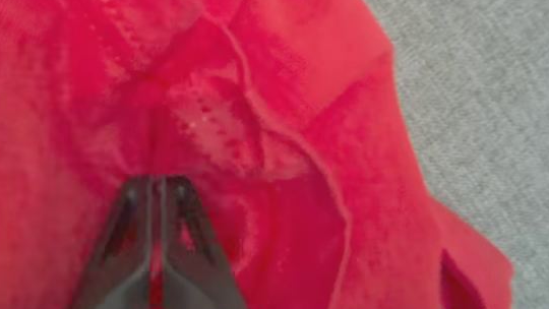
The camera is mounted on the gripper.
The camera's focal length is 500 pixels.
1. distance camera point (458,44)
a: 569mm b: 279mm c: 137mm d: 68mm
c
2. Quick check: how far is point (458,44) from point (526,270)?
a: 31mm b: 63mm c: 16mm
b
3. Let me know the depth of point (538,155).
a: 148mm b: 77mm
a
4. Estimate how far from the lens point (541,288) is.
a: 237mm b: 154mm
b
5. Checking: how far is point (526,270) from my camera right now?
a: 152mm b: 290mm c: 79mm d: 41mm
a
